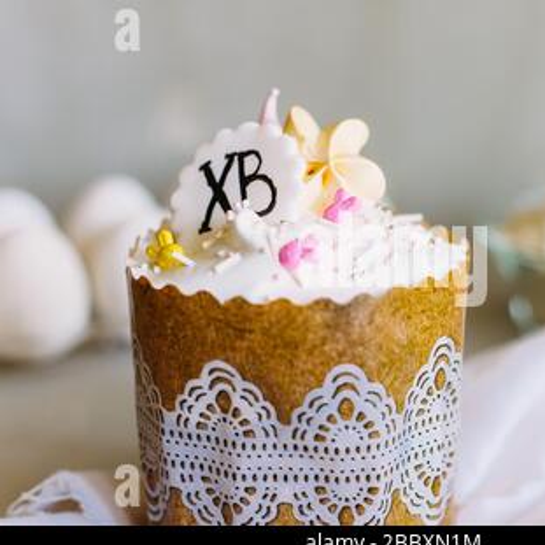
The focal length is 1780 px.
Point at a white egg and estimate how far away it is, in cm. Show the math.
Pixel: (116, 272)
Edge pixels: (102, 337), (127, 219)
Span in pixels = √((127 − 102)² + (337 − 219)²) = 121 px
True span ≈ 4.7 cm
Distance from the camera = focal length × true span / span in pixels = 1780 × 4.7 / 121 = 69.1 cm
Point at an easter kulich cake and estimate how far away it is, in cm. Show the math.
Pixel: (297, 337)
Edge pixels: (272, 95), (314, 523)
Span in pixels = √((314 − 272)² + (523 − 95)²) = 430 px
True span ≈ 12.6 cm
Distance from the camera = focal length × true span / span in pixels = 1780 × 12.6 / 430 = 52.2 cm
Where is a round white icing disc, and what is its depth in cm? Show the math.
Pixel: (239, 181)
Edge pixels: (172, 214), (298, 151)
Span in pixels = √((298 − 172)² + (214 − 151)²) = 141 px
True span ≈ 4.2 cm
Distance from the camera = focal length × true span / span in pixels = 1780 × 4.2 / 141 = 53.0 cm
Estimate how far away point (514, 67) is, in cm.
79.3
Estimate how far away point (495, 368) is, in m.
0.64
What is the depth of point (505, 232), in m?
0.76
